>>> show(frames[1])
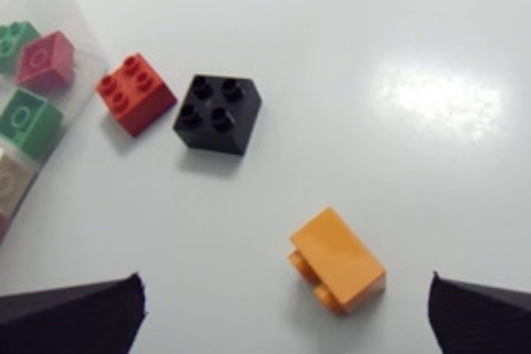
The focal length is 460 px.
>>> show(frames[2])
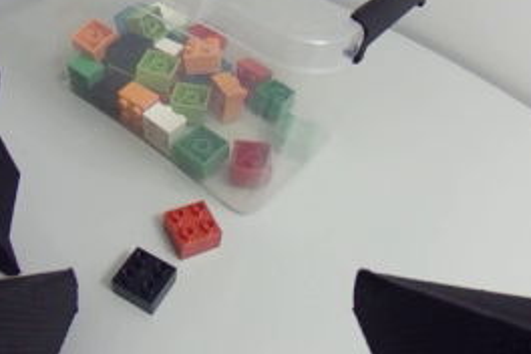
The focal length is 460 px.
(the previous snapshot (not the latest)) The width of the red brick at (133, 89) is 0.032 m.
